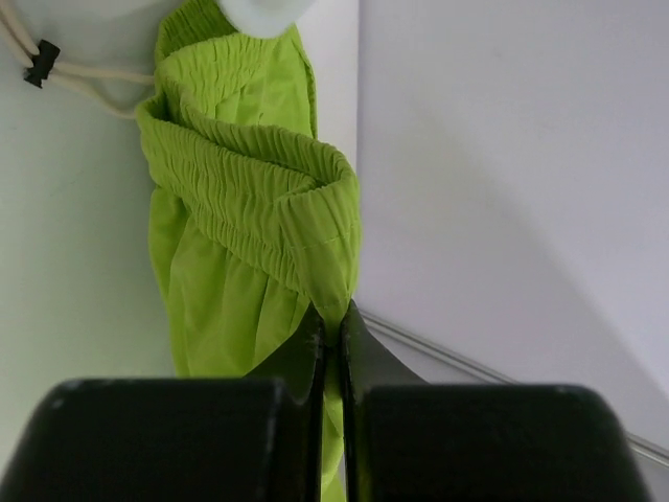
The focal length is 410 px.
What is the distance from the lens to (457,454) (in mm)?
31

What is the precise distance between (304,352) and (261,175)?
4.07 inches

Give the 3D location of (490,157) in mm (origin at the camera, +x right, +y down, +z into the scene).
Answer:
(218, -131, 580)

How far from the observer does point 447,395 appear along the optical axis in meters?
0.034

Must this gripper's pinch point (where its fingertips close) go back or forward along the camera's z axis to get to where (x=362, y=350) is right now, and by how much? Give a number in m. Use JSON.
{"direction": "back", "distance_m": 0.056}

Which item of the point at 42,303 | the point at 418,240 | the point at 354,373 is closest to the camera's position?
the point at 354,373

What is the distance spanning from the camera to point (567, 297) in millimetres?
699

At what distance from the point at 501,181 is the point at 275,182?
0.511 meters

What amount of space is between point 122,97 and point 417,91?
0.414 metres

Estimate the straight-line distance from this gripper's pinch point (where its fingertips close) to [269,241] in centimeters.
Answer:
5.3

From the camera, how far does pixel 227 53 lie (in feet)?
0.913

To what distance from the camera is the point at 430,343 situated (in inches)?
42.40

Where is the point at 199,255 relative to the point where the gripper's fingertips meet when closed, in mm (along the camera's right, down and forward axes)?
(-77, -14, 84)

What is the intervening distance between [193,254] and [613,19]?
0.451 metres

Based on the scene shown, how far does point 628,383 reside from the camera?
767 millimetres

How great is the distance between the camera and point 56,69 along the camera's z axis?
8.56 inches

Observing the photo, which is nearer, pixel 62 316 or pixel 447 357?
pixel 62 316

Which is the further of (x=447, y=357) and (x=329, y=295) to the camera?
(x=447, y=357)

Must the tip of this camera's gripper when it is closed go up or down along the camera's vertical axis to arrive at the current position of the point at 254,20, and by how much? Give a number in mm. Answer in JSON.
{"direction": "up", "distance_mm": 129}

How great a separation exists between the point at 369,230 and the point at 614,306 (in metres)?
0.452

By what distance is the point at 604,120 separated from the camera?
46.7 centimetres

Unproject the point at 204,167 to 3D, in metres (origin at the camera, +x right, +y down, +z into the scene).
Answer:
(-0.065, -0.040, 0.200)

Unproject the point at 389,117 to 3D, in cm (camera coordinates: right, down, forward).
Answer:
(7.9, -20.0, 62.1)

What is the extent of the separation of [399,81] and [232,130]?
44.2 centimetres

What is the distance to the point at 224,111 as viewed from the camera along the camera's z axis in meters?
0.293

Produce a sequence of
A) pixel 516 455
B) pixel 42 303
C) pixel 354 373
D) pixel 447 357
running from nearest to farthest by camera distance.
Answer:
pixel 516 455, pixel 354 373, pixel 42 303, pixel 447 357

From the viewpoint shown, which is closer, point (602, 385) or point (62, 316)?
point (62, 316)
